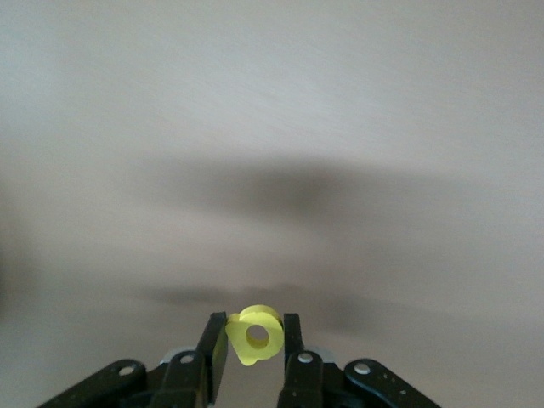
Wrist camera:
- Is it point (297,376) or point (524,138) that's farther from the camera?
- point (524,138)
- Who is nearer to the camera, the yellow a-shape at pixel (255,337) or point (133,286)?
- the yellow a-shape at pixel (255,337)
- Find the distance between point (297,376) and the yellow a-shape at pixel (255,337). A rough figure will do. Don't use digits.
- six centimetres
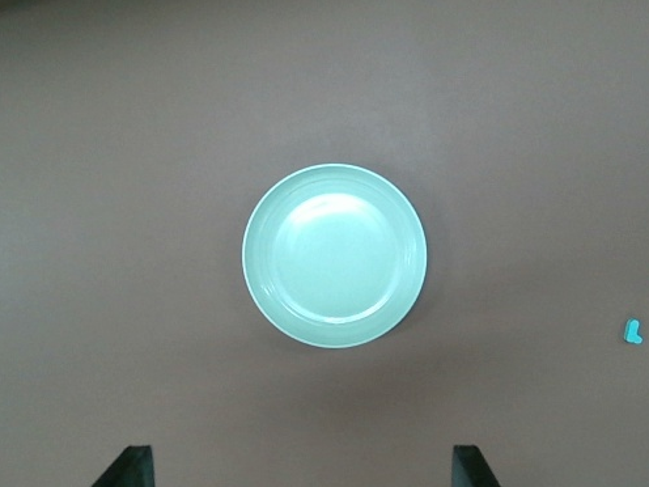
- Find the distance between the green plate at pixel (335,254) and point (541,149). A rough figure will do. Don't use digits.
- twenty-five centimetres
